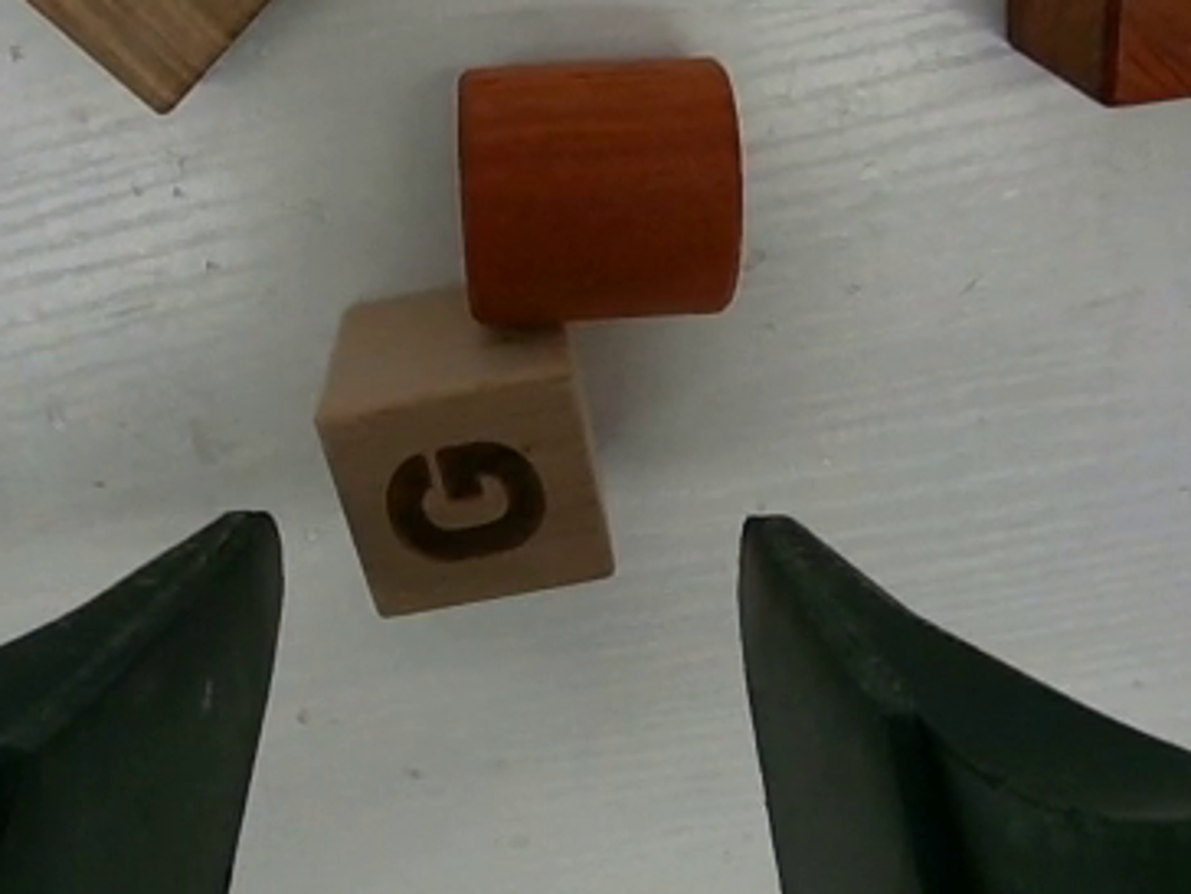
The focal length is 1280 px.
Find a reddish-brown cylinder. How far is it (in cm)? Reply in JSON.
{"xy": [600, 168], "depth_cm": 13.5}
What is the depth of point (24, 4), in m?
0.150
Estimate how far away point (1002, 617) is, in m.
0.198
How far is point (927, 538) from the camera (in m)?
0.191
